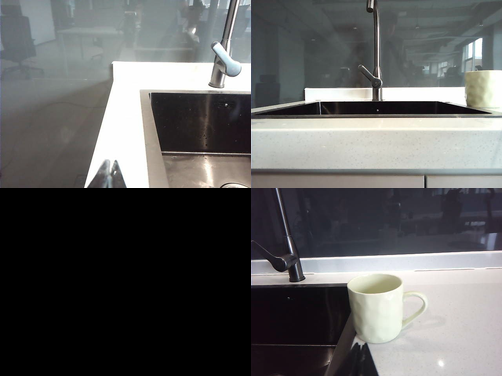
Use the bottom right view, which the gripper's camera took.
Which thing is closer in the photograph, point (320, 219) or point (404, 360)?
point (404, 360)

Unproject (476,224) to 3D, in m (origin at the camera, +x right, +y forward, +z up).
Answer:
(0.305, 0.561, 0.179)

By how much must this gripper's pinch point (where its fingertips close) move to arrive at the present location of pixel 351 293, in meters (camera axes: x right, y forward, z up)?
(-0.031, 0.167, 0.020)

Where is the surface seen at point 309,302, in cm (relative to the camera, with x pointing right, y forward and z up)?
(-19.3, 50.0, -5.9)

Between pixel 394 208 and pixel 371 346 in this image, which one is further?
pixel 394 208

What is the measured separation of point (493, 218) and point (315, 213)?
56.3 cm

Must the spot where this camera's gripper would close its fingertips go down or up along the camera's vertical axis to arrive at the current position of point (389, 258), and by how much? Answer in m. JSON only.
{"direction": "up", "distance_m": 0.115}

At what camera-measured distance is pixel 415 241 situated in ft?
1.948

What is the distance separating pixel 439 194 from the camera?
1.764ft

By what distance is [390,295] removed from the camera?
0.244m

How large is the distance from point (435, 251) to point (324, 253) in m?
0.387

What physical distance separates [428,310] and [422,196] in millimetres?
362

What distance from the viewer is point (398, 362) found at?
0.249 m

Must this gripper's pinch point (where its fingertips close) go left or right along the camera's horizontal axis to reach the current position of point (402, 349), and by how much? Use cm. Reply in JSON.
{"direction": "right", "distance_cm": 4.4}

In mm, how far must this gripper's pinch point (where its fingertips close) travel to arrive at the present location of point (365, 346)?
185

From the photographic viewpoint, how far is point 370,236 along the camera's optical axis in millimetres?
599

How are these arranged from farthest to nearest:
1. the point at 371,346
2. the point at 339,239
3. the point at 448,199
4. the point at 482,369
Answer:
1. the point at 339,239
2. the point at 448,199
3. the point at 371,346
4. the point at 482,369

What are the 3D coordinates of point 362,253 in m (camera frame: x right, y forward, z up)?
(-0.057, 0.622, 0.096)

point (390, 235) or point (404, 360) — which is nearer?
point (404, 360)

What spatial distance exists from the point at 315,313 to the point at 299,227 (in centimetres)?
31.9

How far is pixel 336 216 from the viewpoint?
58.2 centimetres

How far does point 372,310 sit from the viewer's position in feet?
0.833

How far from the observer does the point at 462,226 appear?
56.6 centimetres

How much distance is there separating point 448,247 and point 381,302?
441 mm

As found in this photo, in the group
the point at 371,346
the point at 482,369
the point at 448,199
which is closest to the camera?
the point at 482,369

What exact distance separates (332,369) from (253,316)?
37.7 cm

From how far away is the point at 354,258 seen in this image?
1.998 feet
